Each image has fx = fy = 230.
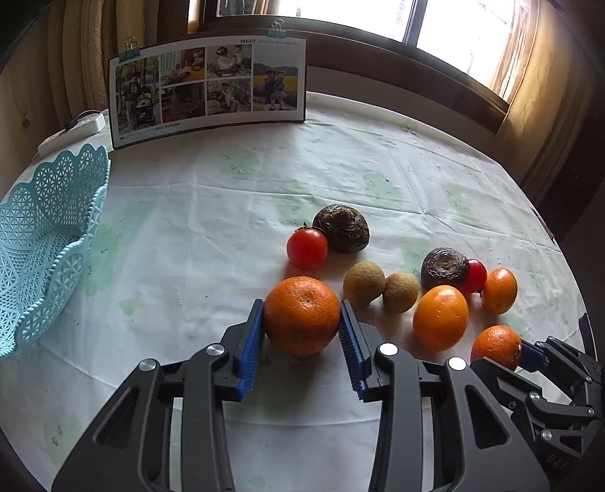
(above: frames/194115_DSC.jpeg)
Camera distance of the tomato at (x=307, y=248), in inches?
5.6 inches.
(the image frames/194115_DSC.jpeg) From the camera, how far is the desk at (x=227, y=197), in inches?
7.4 inches.
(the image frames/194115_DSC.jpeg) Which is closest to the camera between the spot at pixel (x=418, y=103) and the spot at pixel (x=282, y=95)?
The spot at pixel (x=282, y=95).
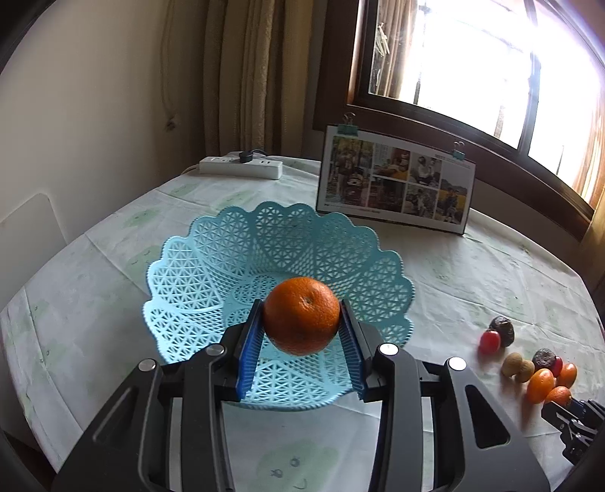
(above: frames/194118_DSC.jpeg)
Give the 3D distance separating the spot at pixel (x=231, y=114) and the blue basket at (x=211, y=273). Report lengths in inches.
26.9 inches.
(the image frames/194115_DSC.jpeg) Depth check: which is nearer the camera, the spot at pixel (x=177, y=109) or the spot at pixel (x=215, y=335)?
The spot at pixel (x=215, y=335).
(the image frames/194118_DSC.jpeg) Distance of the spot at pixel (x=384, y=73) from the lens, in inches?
27.1 inches.
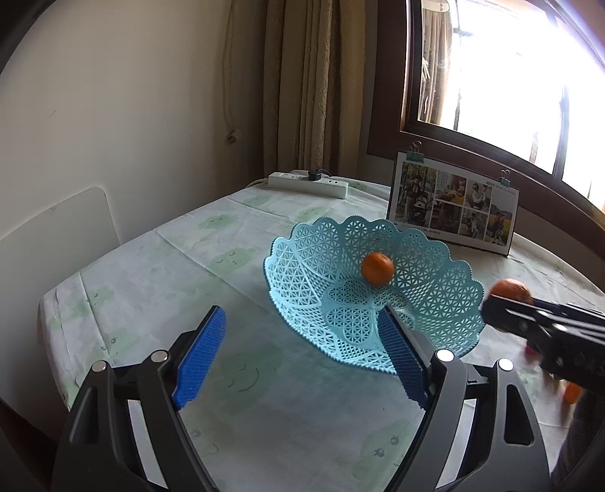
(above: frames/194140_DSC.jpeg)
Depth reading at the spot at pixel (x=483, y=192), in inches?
13.0 inches.
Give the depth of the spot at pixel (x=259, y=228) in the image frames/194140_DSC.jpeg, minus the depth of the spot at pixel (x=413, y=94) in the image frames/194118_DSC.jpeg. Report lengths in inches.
-13.7 inches.
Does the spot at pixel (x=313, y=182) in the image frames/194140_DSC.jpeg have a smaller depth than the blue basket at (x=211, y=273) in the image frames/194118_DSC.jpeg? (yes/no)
No.
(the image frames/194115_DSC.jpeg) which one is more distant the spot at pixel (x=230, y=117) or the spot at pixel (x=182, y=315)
The spot at pixel (x=230, y=117).
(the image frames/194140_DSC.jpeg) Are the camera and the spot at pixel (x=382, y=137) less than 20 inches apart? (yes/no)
No.
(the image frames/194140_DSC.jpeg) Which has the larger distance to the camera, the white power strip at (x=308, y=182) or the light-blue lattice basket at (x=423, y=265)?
The white power strip.
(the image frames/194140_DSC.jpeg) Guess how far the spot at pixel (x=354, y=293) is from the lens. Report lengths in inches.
9.7 inches.
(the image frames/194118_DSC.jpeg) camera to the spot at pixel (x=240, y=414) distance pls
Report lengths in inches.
5.2 inches.
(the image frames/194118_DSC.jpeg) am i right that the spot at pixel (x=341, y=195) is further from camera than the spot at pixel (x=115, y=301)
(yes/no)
Yes.
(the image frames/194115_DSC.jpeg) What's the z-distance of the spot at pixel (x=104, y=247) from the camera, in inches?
5.4 inches.
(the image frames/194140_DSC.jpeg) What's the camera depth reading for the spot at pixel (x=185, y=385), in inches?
2.5 inches.
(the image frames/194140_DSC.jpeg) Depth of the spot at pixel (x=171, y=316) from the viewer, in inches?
8.0 inches.
